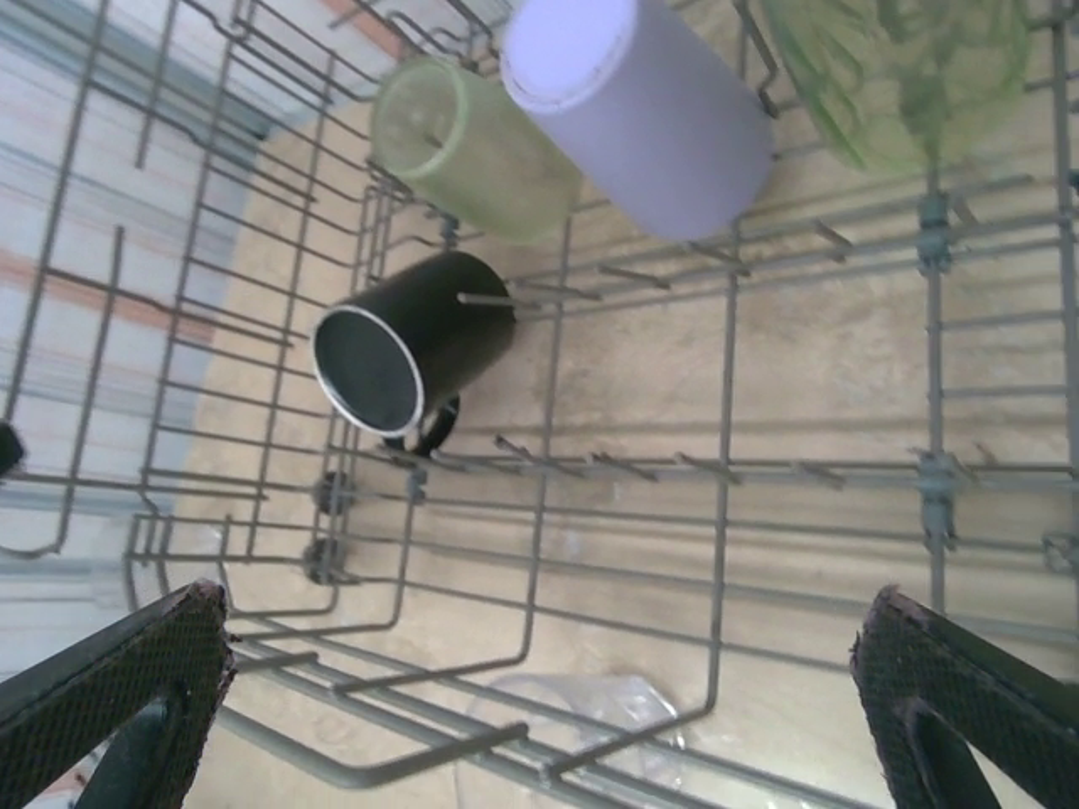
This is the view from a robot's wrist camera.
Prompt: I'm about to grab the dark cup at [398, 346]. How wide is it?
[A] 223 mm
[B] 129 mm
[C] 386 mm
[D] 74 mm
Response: D

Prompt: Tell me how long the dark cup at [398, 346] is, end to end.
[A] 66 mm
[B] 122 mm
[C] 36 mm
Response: B

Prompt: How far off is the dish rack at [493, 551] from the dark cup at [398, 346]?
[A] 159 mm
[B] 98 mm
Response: A

